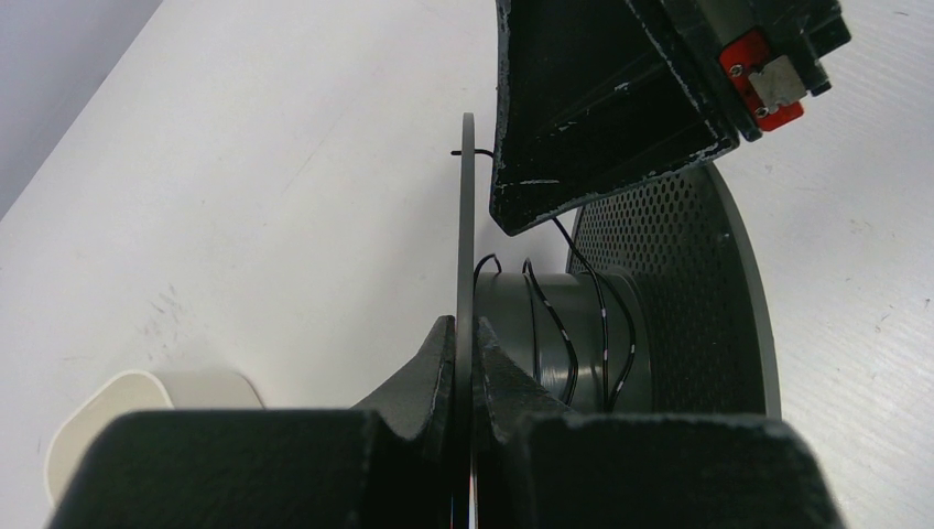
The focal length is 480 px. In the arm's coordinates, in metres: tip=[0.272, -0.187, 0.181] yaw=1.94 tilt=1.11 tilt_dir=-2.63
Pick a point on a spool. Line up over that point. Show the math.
Spool: at (672, 285)
Going straight down, the gripper lands at: (538, 365)
Gap right in the picture ≈ 0.065 m
Gap up in the picture ≈ 0.019 m
Picture right, in the arm's axes = (cos(yaw), sin(yaw)) = (cos(1.94), sin(1.94)) = (-0.361, 0.933)
Picture up, in the arm's axes = (-sin(yaw), cos(yaw)) = (-0.933, -0.361)
Move = gap right × picture right + gap up × picture up = 0.065 × (-0.361, 0.933) + 0.019 × (-0.933, -0.361) = (-0.041, 0.054) m
Target = tip + move = (0.272, -0.187) + (-0.041, 0.054) = (0.231, -0.133) m
Distance to move = √((-0.041)² + 0.054²) = 0.068 m
Lined up to begin with (within 0.02 m)? 0.068 ≥ 0.02, so no
